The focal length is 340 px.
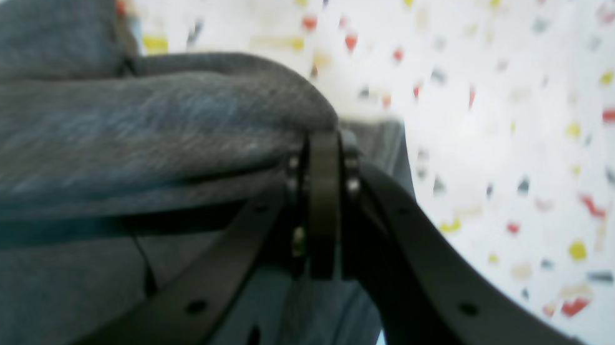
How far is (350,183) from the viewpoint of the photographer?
94 millimetres

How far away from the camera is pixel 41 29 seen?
155 mm

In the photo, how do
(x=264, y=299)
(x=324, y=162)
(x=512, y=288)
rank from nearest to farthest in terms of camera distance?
(x=264, y=299), (x=324, y=162), (x=512, y=288)

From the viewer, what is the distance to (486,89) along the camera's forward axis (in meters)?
0.190

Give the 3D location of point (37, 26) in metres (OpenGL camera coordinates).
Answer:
(-0.114, 0.062, -0.155)

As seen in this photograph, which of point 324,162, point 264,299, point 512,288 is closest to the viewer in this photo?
point 264,299

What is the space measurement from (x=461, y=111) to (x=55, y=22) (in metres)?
0.199

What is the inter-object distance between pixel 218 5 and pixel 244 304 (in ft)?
0.554

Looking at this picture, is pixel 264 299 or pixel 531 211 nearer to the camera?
pixel 264 299

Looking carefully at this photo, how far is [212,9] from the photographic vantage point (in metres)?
0.185

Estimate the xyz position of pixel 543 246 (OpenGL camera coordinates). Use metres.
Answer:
(0.133, -0.042, -0.182)

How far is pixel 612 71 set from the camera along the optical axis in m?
0.196

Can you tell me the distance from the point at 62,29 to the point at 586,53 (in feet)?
0.906

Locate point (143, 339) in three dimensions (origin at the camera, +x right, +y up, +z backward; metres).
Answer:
(-0.025, -0.025, -0.052)

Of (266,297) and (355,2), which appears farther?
(355,2)

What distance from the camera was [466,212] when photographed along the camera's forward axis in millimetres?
182

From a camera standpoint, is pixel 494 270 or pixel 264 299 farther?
pixel 494 270

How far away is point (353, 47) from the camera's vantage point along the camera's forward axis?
18.8 centimetres

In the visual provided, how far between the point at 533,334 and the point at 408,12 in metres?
0.185

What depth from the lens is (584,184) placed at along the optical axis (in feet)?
0.614

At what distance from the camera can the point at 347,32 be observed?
18.9 cm

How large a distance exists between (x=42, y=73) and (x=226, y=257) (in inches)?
5.37

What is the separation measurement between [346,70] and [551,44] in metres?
0.126
